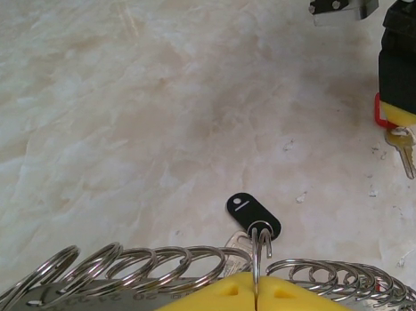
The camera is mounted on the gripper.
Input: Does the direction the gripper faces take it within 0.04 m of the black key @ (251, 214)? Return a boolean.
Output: false
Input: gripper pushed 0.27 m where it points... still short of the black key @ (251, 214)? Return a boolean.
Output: false
